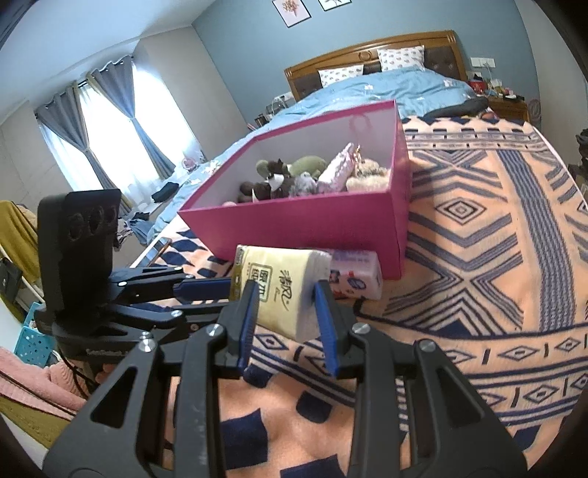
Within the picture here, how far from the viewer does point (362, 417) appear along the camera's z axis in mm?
43

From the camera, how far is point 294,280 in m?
0.123

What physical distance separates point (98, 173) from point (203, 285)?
8.373ft

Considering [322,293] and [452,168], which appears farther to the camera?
[452,168]

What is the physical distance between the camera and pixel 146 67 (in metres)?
1.817

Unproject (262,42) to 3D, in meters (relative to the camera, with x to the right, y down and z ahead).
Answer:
(-0.250, -2.117, 1.894)

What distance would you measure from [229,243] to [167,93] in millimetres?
2712

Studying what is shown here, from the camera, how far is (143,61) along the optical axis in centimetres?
175.7

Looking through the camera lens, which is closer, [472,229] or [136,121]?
[472,229]

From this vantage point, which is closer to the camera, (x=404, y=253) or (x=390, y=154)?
(x=404, y=253)

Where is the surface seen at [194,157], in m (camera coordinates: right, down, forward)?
(-1.127, -0.909, 2.585)

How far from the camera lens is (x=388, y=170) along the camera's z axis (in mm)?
276

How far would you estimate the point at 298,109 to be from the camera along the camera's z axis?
1648 mm

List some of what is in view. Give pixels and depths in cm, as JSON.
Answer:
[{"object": "bed", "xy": [478, 227], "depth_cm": 18.5}]

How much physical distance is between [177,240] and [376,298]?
46.2 centimetres

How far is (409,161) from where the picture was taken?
0.305 metres

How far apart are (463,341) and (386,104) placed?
325mm

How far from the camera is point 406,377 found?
0.060 metres
